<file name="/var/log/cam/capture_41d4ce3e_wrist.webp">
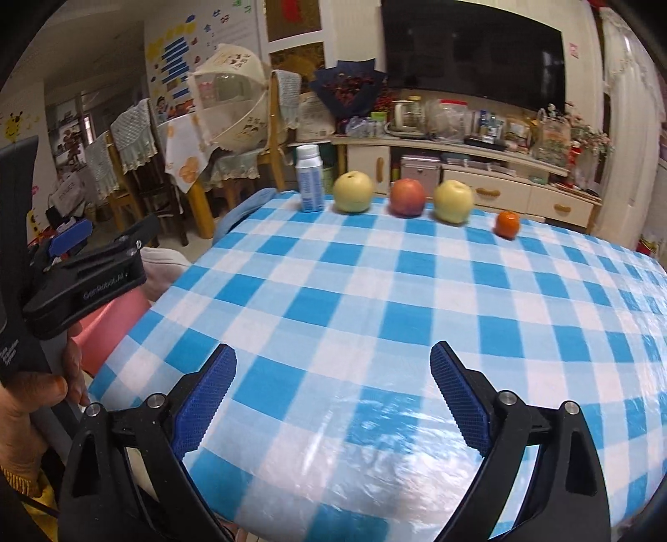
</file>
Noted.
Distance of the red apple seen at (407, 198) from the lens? Its depth is about 437 mm.
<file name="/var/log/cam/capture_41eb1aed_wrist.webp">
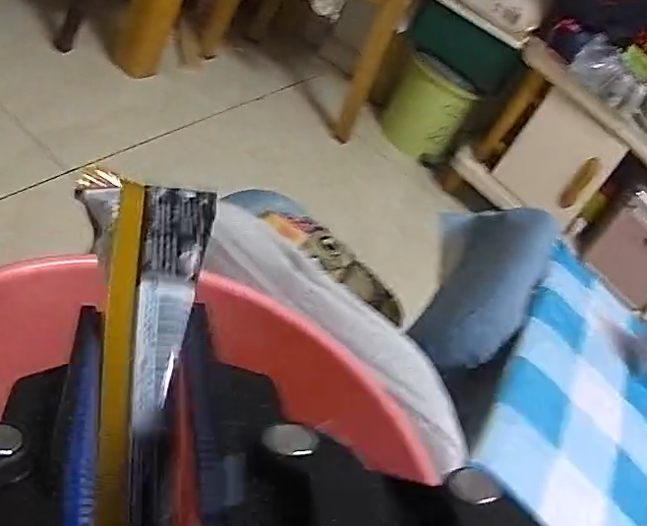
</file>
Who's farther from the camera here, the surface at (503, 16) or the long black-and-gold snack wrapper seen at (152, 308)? That would be the surface at (503, 16).
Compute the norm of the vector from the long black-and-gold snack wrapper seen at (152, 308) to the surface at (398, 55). ~1626 mm
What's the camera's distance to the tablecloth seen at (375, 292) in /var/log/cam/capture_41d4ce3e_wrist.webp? It's 313 mm away.
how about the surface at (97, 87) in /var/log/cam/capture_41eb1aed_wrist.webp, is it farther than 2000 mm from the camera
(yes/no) no
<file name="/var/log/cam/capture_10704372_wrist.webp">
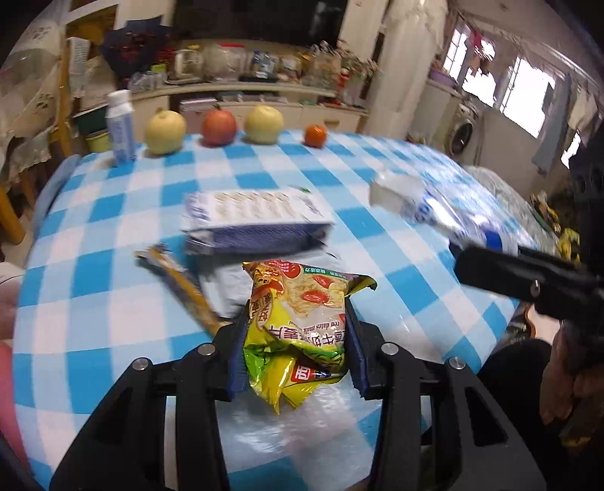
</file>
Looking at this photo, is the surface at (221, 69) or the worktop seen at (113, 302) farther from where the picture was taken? Farther: the surface at (221, 69)
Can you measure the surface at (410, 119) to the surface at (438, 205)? About 2055 mm, straight-line.
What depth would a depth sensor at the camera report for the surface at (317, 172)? Close to 379 mm.
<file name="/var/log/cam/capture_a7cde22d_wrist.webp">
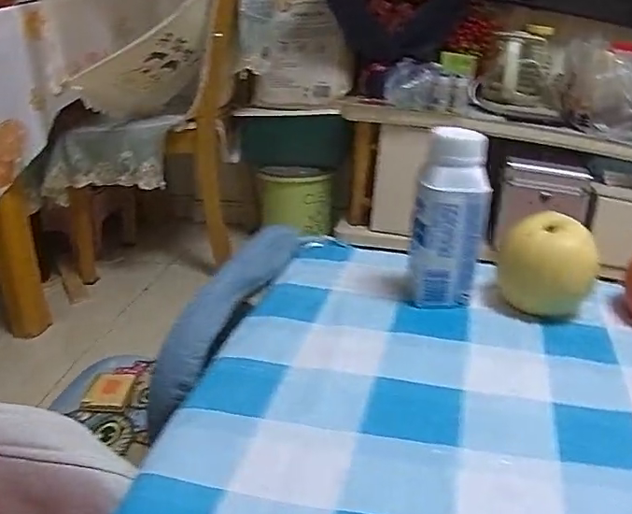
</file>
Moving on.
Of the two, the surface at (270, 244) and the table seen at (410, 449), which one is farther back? It would be the surface at (270, 244).
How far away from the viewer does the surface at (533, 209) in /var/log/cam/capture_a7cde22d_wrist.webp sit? Its depth is about 1325 mm.
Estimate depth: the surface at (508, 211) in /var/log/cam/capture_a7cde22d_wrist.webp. 1345 mm.
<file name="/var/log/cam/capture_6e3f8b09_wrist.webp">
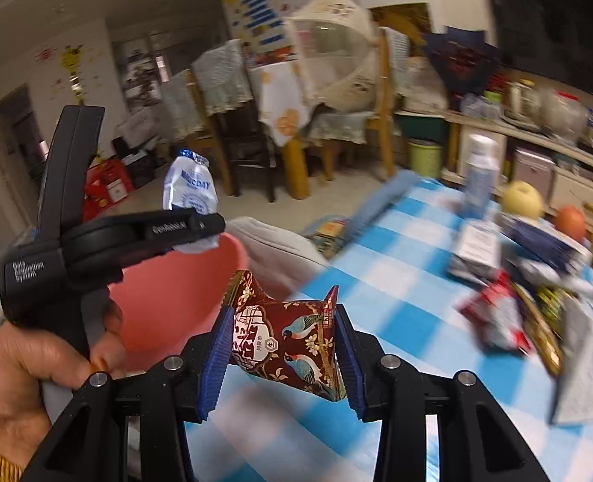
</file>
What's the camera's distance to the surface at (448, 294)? It's roughly 264 mm from the lens.
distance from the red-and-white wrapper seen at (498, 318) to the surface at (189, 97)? 1685 mm or so.
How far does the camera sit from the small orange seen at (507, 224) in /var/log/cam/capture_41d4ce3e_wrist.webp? Around 375 mm.
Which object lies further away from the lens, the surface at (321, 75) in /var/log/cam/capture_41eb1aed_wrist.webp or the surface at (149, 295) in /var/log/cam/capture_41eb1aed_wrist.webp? That would be the surface at (321, 75) in /var/log/cam/capture_41eb1aed_wrist.webp.
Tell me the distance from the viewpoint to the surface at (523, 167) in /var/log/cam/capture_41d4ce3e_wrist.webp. Somewhere near 1093 mm.
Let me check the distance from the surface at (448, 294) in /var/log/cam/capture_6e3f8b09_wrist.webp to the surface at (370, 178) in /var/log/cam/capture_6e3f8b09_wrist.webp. Close to 1425 mm.
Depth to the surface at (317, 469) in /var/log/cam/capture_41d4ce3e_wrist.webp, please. 157 mm or so.
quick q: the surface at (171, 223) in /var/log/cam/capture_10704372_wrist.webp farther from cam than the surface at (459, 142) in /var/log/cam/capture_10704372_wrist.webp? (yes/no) no
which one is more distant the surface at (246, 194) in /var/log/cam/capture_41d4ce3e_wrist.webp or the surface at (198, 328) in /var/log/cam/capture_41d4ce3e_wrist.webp The surface at (246, 194) in /var/log/cam/capture_41d4ce3e_wrist.webp is farther.
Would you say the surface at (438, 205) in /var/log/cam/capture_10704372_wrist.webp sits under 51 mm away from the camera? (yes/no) no
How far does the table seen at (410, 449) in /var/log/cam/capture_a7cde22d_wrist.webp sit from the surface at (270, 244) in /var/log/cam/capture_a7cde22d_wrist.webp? The distance is about 267 mm.
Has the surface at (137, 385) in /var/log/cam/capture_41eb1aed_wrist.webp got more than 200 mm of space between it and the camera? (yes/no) no
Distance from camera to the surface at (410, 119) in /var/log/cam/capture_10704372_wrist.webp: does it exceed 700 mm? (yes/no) yes
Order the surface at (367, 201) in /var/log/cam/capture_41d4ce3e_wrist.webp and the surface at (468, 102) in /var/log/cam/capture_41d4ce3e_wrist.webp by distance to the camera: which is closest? The surface at (367, 201) in /var/log/cam/capture_41d4ce3e_wrist.webp is nearer.
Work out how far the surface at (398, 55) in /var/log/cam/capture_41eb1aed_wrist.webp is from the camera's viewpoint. Around 1609 mm.
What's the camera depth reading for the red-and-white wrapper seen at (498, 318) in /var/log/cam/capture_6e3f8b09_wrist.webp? It's 182 mm away.
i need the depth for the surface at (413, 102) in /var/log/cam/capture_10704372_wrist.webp 1466 mm or so.
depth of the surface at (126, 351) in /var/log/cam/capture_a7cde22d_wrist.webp Roughly 1236 mm.
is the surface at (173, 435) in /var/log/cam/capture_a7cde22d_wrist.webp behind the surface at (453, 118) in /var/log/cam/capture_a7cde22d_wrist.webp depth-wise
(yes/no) no
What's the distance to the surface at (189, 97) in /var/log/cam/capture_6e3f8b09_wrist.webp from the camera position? Roughly 1319 mm from the viewpoint.
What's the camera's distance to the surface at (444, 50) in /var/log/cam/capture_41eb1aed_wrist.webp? I'd estimate 1486 mm.
